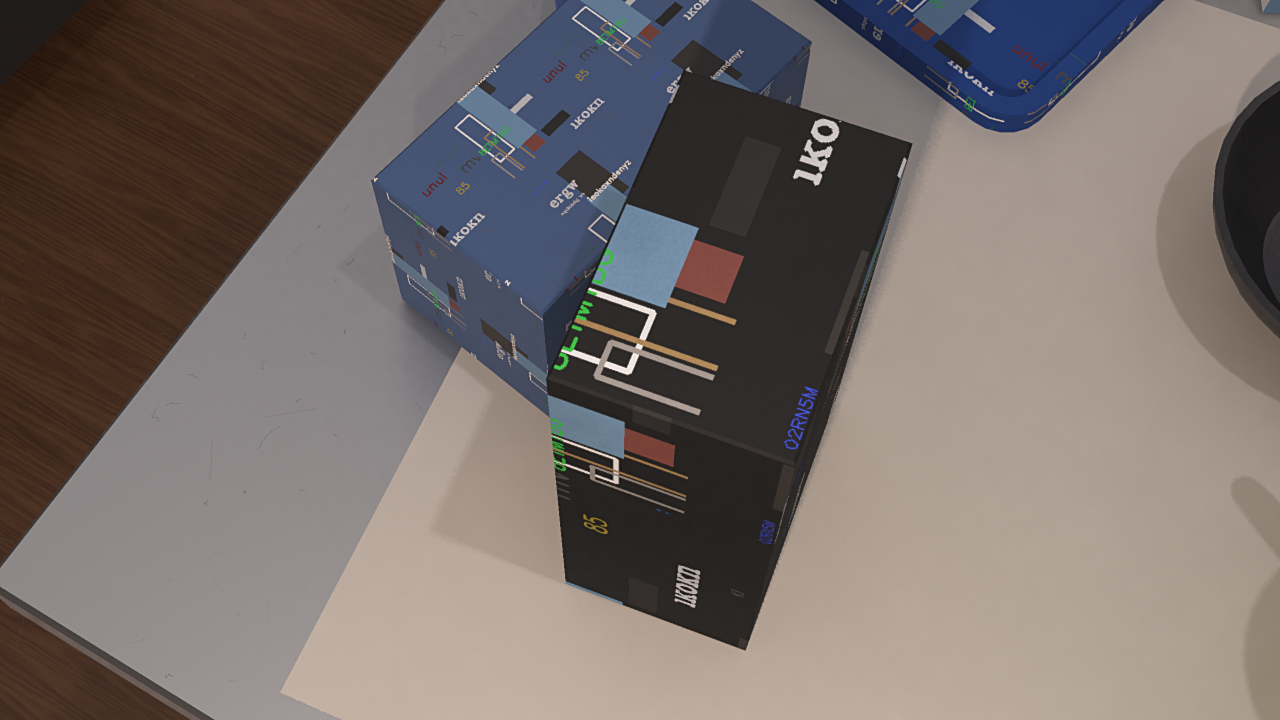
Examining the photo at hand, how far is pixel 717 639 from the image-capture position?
0.508m

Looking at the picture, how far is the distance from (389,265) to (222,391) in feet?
0.235

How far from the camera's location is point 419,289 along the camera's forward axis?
53.6cm

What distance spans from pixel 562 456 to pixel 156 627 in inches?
6.80

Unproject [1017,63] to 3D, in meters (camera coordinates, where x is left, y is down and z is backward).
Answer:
(-0.140, -0.110, -0.601)

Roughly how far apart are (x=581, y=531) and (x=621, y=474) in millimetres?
57

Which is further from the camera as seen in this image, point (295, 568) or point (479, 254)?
point (295, 568)

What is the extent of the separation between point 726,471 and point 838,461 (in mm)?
159

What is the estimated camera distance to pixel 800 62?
515mm

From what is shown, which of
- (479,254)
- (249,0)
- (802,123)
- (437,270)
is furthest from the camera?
(249,0)

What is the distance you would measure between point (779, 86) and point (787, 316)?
153mm

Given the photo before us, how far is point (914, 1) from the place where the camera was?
0.612 m

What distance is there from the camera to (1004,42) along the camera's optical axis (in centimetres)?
60.5

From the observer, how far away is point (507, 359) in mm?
525

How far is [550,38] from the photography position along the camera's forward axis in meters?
0.510

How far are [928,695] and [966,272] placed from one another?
0.151 metres

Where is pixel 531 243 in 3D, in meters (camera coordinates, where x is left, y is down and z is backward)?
(0.032, -0.034, -0.479)

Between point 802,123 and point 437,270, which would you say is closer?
point 802,123

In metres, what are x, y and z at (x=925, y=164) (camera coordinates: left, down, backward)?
(-0.103, -0.071, -0.585)

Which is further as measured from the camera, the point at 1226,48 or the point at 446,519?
the point at 1226,48

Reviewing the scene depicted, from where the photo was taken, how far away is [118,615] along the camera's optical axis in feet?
1.675

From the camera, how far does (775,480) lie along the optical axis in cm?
37.7

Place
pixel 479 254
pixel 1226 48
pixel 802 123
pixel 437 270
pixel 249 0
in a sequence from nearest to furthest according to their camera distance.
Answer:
pixel 802 123, pixel 479 254, pixel 437 270, pixel 1226 48, pixel 249 0
